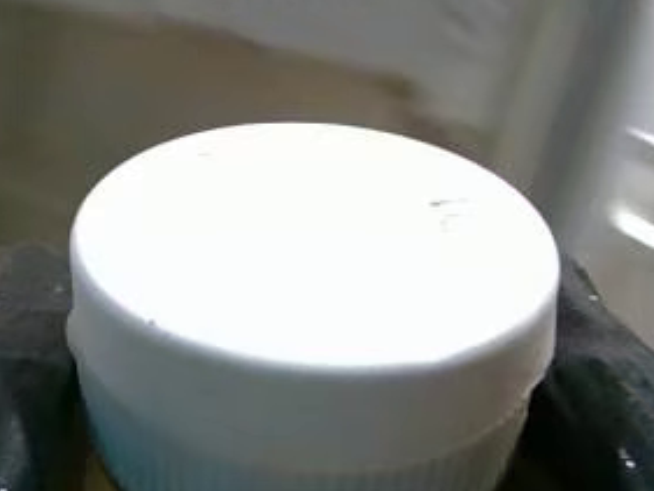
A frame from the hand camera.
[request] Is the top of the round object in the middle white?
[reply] Yes, its top is white.
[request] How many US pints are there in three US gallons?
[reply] There are 24 US pints in three US gallons.
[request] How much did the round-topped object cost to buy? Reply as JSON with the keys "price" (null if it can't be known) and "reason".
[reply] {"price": null, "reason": "The photo doesn't show what it cost."}
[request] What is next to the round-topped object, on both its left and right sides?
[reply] Dark gripper fingers
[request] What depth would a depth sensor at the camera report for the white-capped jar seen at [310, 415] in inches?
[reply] 2.3 in
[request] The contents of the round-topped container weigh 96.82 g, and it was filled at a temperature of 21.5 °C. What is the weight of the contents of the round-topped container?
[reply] The contents weigh 96.82 g.
